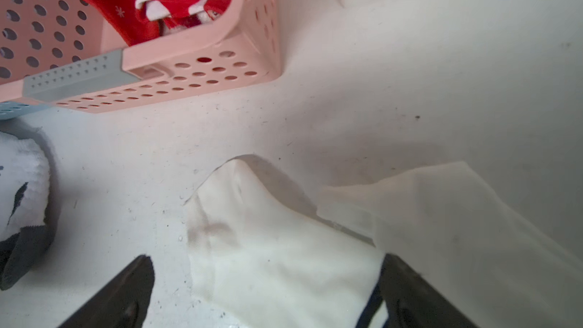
<question>Give the along-axis distance from the fingertip plane to the white striped sock at column 273, row 264.</question>
<answer>approximately 0.043 meters</answer>
<question>how much do we shift the wrist sideways to center the fingers on the white striped sock at column 273, row 264</question>
<answer>right: 0.005 meters</answer>
